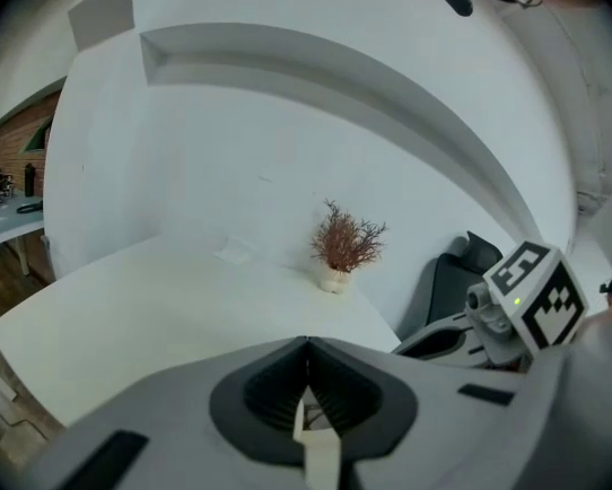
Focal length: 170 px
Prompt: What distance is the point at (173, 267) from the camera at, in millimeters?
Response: about 382 mm

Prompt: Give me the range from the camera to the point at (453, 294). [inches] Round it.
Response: about 25 in

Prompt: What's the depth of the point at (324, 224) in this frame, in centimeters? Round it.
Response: about 57 cm

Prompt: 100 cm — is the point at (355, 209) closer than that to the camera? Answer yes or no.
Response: yes

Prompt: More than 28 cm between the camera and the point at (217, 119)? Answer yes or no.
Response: yes

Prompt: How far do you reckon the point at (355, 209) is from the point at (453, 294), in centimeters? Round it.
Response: about 64 cm

